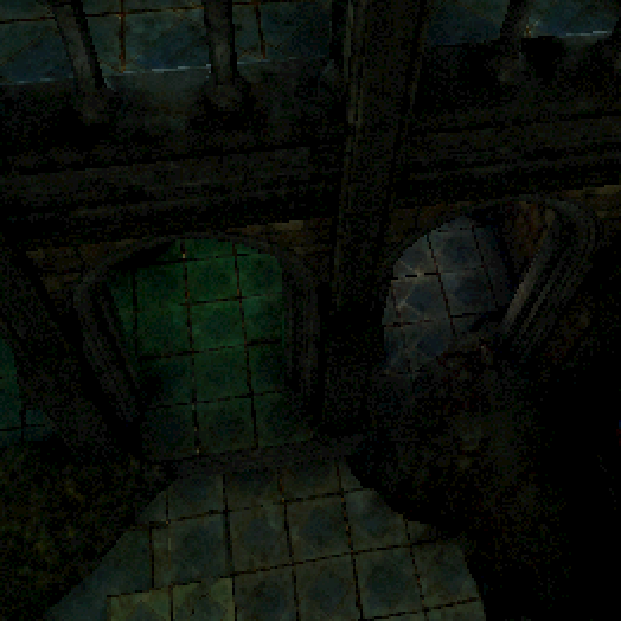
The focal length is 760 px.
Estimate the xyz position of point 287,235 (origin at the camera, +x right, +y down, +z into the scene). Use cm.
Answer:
(-21, -74, 725)

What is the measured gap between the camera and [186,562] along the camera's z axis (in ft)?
33.9

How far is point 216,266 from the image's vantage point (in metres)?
12.2

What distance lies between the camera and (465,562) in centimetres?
1044

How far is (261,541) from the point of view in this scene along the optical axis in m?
10.5

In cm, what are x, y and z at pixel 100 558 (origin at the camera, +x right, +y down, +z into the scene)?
(-273, 318, 1036)

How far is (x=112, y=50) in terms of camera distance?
7.27 meters

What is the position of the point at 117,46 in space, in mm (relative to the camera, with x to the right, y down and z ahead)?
(-1907, -2622, 7304)

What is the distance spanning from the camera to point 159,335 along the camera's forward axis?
38.1ft

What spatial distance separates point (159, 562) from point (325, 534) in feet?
7.24

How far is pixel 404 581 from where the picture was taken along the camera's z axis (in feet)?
34.0

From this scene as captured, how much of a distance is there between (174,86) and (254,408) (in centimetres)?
621

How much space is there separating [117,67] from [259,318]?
5.33 m

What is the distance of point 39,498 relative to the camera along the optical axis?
10317 mm

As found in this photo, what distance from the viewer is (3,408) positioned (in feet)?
36.3
